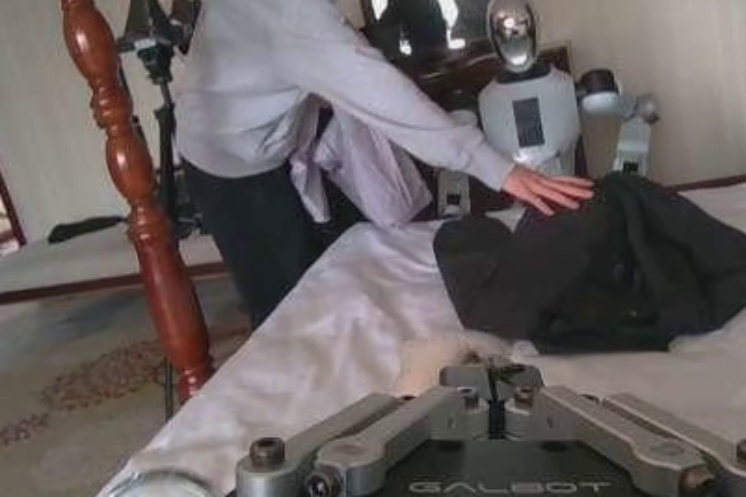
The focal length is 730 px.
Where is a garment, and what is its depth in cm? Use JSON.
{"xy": [633, 270], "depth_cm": 111.4}
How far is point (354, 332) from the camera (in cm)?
120.3
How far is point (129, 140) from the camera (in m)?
1.362
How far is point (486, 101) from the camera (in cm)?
214.2
